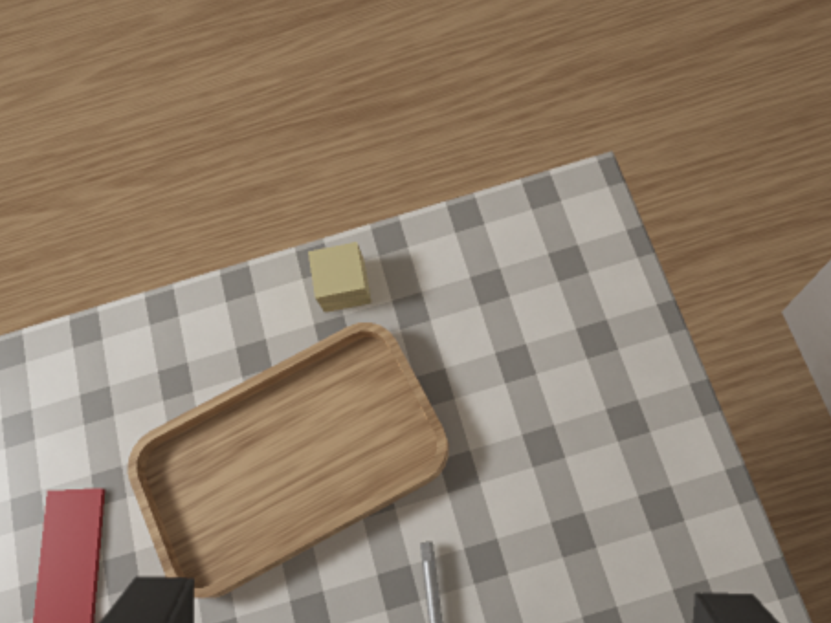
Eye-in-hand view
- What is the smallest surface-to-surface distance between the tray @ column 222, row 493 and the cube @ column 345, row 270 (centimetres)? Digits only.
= 1.7
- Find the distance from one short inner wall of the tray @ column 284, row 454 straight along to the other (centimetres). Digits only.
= 16.1
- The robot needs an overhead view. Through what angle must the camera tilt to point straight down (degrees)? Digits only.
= 18
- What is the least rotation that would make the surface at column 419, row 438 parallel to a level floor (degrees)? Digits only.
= 0
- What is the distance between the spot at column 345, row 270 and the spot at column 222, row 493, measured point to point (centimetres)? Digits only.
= 14.6
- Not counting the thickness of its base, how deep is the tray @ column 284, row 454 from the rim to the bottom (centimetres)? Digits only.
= 1.4
